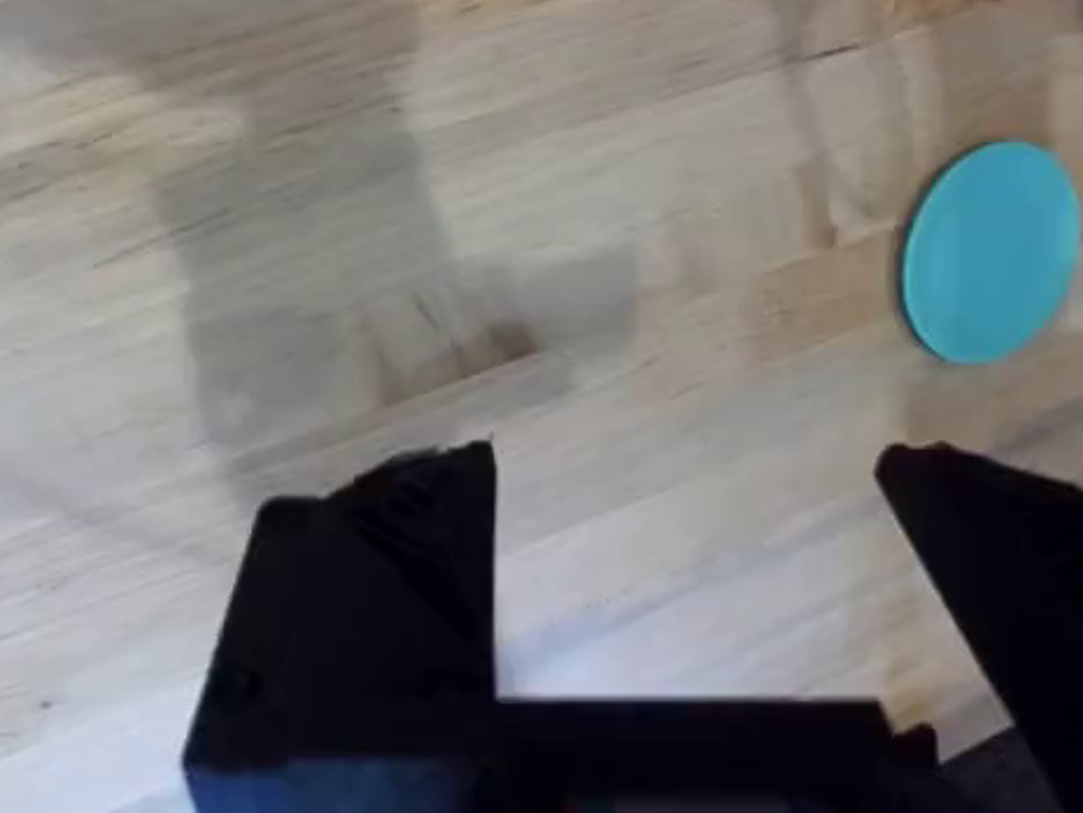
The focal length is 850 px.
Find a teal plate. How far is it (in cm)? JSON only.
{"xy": [997, 227], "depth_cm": 44.6}
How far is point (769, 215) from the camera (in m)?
0.408
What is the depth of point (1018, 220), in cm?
44.9
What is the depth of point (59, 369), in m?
0.330
